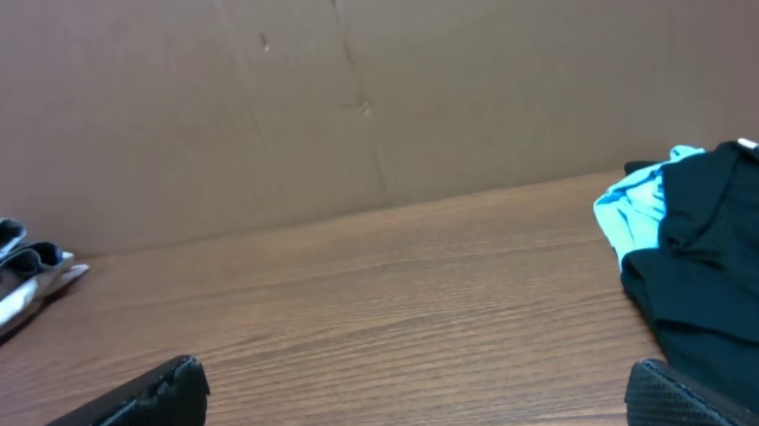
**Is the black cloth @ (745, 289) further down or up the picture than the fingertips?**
up

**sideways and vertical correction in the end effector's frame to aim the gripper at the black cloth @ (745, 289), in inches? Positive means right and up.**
[9.3, -4.3]

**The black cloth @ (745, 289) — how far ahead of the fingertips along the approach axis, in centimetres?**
20.1

